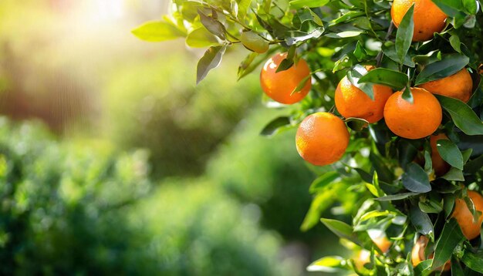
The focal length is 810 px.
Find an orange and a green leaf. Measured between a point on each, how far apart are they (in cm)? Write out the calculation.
Orange: pixel (413, 114), depth ≈ 97.0 cm
Green leaf: pixel (405, 34), depth ≈ 97.0 cm
Difference across the image ≈ 9.6 cm
Depth difference = 97.0 - 97.0 = 0.0 cm
Distance = √(difference across the image² + depth difference²) = √(9.6² + 0.0²) = 9.6 cm
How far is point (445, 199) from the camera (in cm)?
107.8
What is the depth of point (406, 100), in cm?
96.6
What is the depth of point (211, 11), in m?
1.07
